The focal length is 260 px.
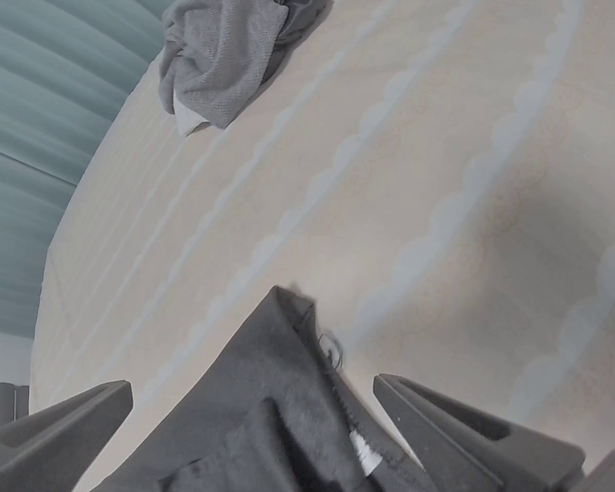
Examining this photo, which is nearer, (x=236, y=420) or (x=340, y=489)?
(x=340, y=489)

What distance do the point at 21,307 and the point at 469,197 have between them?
2538 mm

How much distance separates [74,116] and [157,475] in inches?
59.70

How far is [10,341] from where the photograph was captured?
126.9cm

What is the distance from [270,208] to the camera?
7.46 inches

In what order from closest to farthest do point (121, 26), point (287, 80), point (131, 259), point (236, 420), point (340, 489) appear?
point (340, 489), point (236, 420), point (287, 80), point (131, 259), point (121, 26)

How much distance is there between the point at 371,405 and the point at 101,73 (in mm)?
1540

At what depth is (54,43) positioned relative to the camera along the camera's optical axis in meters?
0.656

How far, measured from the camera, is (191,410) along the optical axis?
0.160 metres

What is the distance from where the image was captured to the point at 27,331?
136.0cm

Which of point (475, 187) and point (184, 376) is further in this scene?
point (184, 376)

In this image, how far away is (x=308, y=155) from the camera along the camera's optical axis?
188mm

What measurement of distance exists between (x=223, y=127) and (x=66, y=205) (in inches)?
60.25

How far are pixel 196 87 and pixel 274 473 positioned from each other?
1.049ft

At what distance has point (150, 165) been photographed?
0.358 metres

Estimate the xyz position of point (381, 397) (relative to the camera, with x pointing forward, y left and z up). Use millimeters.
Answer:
(89, -29, -54)

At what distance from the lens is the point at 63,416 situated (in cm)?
4.3

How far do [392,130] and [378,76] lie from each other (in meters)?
0.054

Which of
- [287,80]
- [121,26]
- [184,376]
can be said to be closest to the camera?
[184,376]

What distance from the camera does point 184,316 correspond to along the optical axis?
200 mm

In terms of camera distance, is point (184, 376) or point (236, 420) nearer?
point (236, 420)

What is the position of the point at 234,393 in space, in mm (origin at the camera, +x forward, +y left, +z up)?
(147, 42, -92)

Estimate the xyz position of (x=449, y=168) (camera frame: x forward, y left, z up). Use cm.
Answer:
(13.4, -7.6, 4.0)
